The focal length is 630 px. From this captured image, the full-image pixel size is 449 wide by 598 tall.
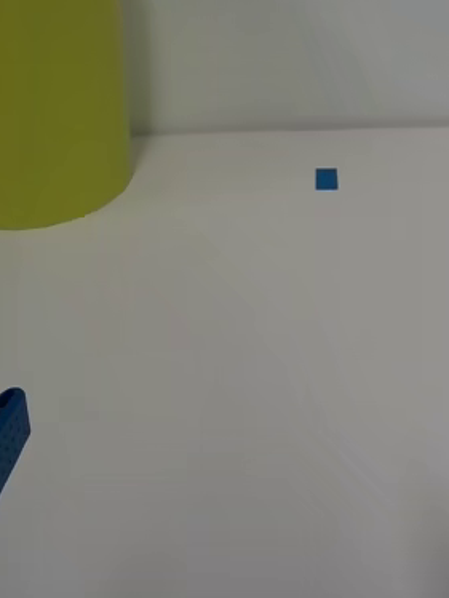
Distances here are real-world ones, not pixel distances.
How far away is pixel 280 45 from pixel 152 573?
46.1cm

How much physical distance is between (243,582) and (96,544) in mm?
67

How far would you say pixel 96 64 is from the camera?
451 mm

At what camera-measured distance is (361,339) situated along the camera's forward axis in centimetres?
38.0

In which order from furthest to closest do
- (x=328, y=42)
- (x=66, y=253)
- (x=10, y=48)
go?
(x=328, y=42)
(x=66, y=253)
(x=10, y=48)

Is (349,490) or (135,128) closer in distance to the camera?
(349,490)

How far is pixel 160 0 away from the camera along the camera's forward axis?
1.795ft

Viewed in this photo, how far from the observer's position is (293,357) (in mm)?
372

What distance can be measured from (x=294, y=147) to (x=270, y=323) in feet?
0.82

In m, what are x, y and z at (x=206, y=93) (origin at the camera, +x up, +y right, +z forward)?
(0.202, -0.017, 0.602)

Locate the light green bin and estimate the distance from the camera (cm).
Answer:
(16,56), 40.7 cm

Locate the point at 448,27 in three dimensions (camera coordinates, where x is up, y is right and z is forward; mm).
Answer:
(250, 207, 545)

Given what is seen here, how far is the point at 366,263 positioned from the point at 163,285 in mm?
142

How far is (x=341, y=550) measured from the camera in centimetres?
28.0

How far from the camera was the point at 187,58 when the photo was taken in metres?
0.58

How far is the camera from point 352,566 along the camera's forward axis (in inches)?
10.81

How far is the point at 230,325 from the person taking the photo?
398 mm
